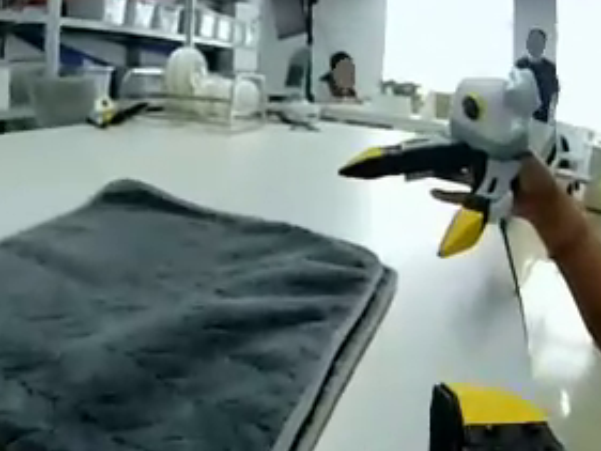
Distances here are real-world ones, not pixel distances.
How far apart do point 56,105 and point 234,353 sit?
2.056 metres

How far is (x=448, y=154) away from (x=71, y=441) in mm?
402

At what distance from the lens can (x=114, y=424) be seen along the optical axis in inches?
7.09

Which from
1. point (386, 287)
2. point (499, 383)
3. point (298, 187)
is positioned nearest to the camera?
point (499, 383)

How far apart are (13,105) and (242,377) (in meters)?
2.698

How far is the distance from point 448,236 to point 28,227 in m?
0.416

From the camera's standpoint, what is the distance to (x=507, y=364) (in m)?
0.304

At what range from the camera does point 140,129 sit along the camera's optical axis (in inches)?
49.01

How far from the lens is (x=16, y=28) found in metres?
2.389

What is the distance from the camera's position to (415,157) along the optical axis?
443mm

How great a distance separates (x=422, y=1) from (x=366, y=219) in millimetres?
5743

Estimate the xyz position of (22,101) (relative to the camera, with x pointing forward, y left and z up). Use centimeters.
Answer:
(228.5, 164.8, 75.4)

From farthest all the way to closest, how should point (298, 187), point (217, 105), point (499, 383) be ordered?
point (217, 105) > point (298, 187) > point (499, 383)

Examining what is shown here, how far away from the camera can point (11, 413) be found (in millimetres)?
163

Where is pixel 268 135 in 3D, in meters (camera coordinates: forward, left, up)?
(1.378, 0.095, 0.275)

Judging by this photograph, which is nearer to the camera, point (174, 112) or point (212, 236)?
point (212, 236)

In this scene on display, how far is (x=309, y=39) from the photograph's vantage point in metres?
2.283

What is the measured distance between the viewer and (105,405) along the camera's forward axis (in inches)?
7.37

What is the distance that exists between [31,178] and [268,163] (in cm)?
47.2

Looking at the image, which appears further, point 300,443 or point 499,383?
point 499,383

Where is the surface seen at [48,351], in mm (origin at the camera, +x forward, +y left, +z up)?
(224, 140, -76)

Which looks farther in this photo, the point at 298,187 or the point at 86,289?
the point at 298,187

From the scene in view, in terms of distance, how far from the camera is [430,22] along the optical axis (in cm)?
534.8
